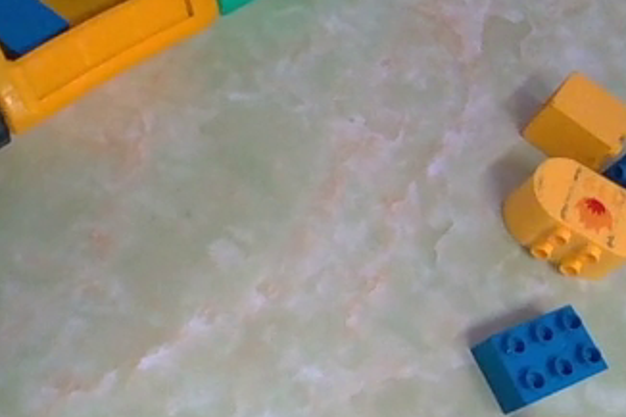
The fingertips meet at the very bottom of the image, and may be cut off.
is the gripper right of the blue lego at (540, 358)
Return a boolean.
False

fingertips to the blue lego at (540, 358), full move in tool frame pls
Right 13 cm / down 16 cm / forward 18 cm.

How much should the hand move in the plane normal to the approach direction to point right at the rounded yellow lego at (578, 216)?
Right 16 cm / down 12 cm.

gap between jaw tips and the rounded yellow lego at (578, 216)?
31 cm.

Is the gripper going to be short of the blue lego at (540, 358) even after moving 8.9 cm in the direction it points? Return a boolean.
True

